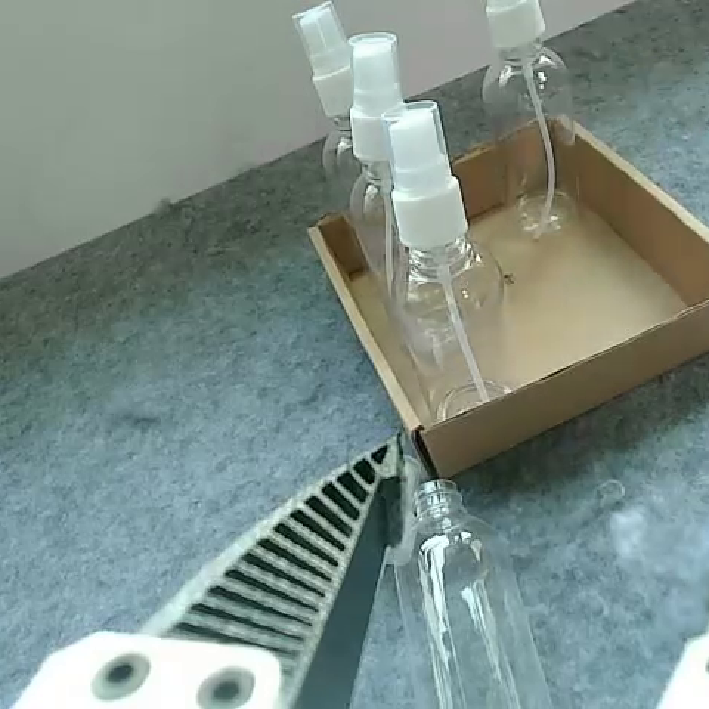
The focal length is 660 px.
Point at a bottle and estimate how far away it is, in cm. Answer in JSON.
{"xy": [474, 658], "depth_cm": 23.7}
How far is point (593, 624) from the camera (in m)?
0.23
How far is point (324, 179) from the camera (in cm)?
44.7
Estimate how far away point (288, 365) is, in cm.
34.6
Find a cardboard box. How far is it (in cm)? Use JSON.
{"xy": [635, 291], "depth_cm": 32.2}
